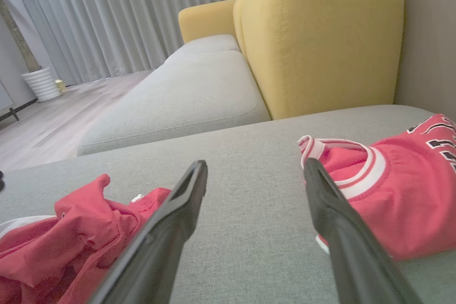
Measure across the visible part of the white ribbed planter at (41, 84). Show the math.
True size ≈ 27.7 cm
Edges: (31, 89), (53, 79)
Size in the image = √((53 − 31)² + (89 − 79)²) = 24 px
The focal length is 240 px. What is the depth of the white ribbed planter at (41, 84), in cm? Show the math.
Distance from the camera = focal length × true size ÷ size in the image = 240 × 27.7 ÷ 24 = 277.0 cm
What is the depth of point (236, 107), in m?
0.685
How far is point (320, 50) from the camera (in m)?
0.532
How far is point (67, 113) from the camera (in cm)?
224.4
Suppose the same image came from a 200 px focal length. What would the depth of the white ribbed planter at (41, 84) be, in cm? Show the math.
Distance from the camera = focal length × true size ÷ size in the image = 200 × 27.7 ÷ 24 = 230.8 cm
